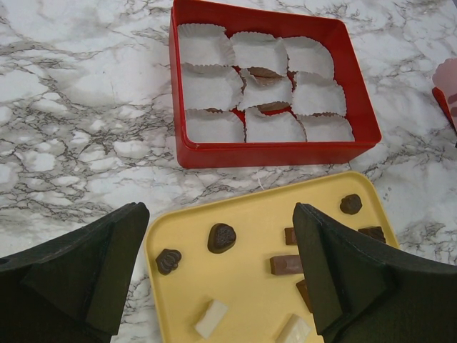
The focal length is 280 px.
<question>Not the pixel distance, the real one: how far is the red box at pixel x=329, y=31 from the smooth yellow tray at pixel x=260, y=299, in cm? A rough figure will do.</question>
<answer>39 centimeters.</answer>
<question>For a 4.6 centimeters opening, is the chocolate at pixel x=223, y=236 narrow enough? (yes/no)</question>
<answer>Yes.</answer>
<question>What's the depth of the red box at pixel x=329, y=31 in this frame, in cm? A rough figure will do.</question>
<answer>42 centimeters.</answer>
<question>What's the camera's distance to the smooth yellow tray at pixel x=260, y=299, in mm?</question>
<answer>305 millimeters.</answer>
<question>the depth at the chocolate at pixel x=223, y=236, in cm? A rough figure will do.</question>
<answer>30 centimeters.</answer>
